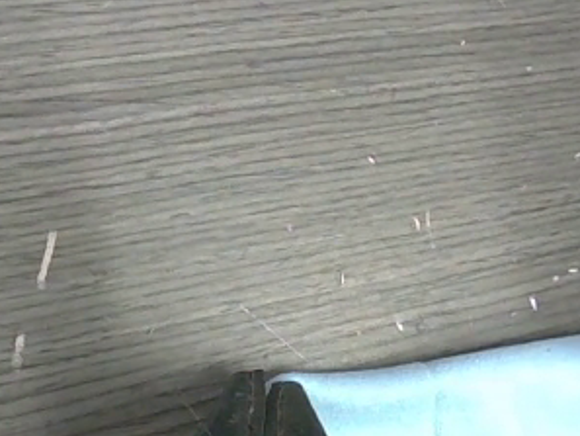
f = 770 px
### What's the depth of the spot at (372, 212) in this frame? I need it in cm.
16.4 centimeters, roughly.

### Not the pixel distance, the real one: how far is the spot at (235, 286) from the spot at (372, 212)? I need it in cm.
The distance is about 3.4 centimeters.

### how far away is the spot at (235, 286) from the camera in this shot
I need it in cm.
About 15.2 centimeters from the camera.

